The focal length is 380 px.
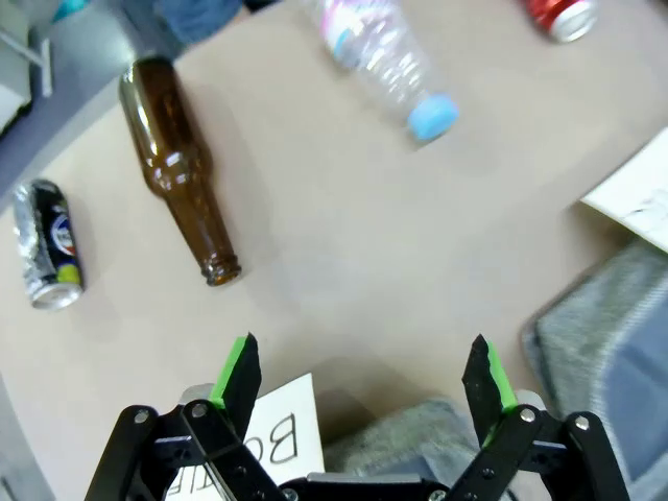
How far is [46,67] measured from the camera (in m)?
1.372

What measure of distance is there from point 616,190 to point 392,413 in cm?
21.9

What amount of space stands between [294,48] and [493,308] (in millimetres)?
260

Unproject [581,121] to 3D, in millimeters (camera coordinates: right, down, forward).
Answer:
(203, -110, 250)

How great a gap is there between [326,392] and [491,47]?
1.001ft

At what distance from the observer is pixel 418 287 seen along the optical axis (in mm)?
257

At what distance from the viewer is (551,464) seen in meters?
0.086

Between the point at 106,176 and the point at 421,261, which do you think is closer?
the point at 421,261

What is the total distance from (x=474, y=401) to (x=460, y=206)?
0.166 m

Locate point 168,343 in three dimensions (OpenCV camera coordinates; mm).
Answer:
(-131, 70, 276)

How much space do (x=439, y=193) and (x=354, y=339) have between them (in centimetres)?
12.0

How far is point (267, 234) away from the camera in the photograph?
274 millimetres

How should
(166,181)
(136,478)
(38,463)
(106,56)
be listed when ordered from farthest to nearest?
(106,56), (38,463), (166,181), (136,478)

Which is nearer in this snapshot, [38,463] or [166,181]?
[166,181]

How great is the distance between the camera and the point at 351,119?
0.274m

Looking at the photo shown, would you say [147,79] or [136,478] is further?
[147,79]

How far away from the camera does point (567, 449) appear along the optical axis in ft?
0.273

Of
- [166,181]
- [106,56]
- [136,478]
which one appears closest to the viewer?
[136,478]

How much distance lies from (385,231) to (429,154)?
6.6cm

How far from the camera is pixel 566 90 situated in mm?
253

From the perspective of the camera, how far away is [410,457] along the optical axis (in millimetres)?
162

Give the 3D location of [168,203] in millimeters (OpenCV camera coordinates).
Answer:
(-115, -37, 245)

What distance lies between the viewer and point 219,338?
0.271 meters
